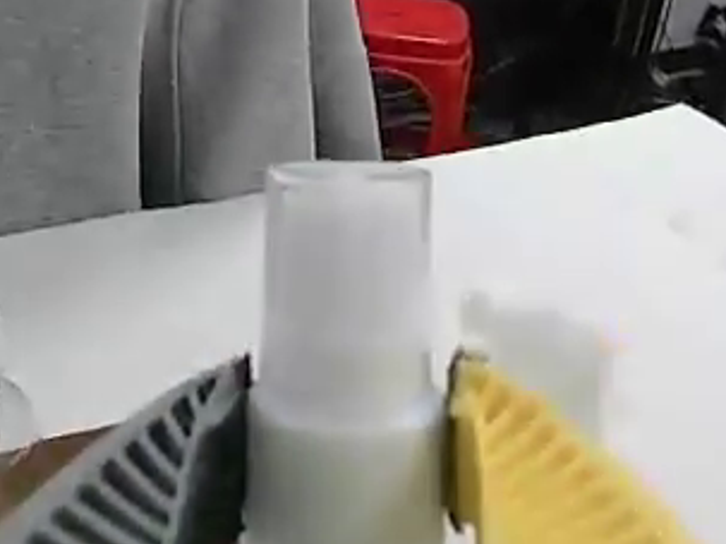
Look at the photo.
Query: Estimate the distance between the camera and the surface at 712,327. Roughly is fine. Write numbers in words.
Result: Twenty-one inches.
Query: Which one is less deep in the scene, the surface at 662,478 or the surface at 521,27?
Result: The surface at 662,478.
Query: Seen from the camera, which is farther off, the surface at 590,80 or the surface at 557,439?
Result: The surface at 590,80.
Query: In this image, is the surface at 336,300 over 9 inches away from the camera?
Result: No.
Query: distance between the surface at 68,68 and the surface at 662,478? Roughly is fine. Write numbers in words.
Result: Thirteen inches.
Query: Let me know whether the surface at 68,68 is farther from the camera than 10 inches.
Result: Yes.
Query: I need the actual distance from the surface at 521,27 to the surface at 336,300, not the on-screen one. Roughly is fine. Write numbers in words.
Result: Eighty-six inches.
